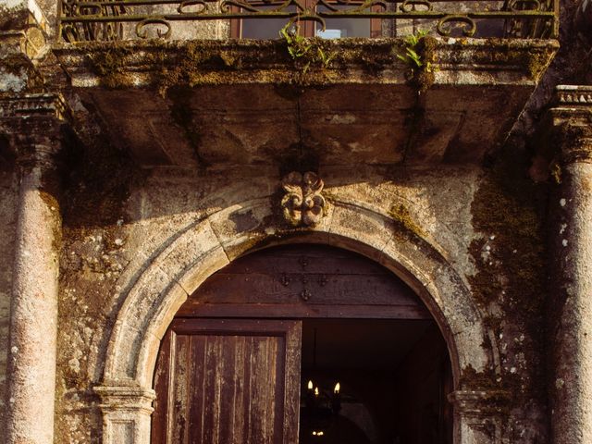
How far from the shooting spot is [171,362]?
5.85 metres

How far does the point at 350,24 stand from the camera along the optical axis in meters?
6.28

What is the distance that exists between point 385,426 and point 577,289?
815 centimetres

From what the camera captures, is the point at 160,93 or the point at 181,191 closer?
the point at 160,93

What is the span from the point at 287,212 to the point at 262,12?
1.29 m

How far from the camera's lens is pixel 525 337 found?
5.49m

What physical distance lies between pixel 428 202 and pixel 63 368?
2.55 m

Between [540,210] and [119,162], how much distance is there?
2.75 metres

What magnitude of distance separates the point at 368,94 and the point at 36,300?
93.4 inches

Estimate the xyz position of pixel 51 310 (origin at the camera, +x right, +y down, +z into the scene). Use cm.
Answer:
(-152, 55, 555)

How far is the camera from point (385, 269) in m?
5.92

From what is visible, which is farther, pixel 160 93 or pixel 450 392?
pixel 450 392

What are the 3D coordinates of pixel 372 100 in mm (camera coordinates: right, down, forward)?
(428, -682, 5000)

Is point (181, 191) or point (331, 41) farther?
point (181, 191)

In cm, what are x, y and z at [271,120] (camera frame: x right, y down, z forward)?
(-14, -60, 525)

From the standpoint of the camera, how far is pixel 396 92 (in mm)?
4914

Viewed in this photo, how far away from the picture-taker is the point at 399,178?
5793 mm

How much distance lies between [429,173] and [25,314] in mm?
2690

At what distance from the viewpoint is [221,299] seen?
19.4 ft

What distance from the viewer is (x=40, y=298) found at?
5.48m

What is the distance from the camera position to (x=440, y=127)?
17.3 feet
